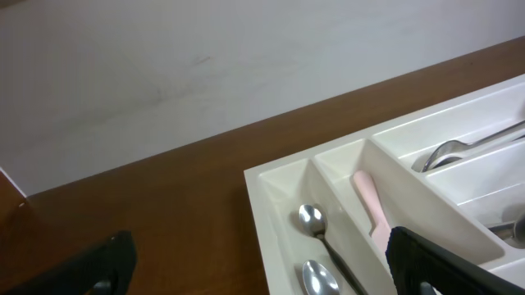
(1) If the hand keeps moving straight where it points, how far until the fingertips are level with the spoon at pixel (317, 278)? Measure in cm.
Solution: The spoon at pixel (317, 278) is 9.3 centimetres ahead.
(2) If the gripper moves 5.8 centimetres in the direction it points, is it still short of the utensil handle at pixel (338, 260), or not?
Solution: yes
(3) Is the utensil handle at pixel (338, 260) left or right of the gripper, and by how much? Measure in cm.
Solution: Estimate: 7.6 centimetres right.
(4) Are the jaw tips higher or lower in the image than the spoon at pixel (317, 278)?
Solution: In the image, the jaw tips appear higher than the spoon at pixel (317, 278).
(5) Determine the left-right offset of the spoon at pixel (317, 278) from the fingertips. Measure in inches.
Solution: Should be 1.9 inches right.
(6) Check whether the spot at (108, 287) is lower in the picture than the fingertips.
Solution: Yes.
